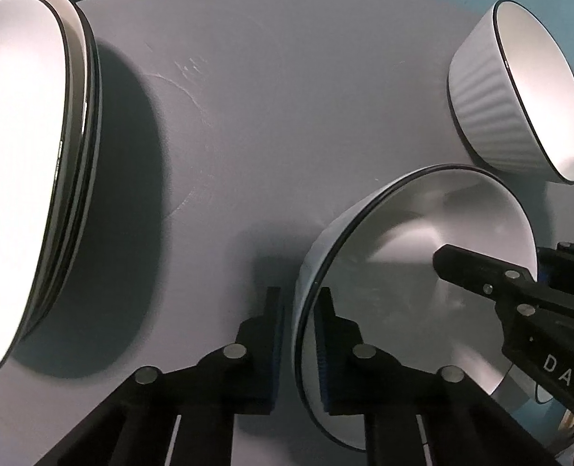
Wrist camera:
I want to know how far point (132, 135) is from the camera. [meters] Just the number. 0.113
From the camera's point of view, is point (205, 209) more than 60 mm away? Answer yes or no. Yes.
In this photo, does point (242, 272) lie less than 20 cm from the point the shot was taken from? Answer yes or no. Yes.
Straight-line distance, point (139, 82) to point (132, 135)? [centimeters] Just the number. 2.7
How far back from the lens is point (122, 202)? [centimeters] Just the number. 11.5
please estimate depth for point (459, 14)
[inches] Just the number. 5.7
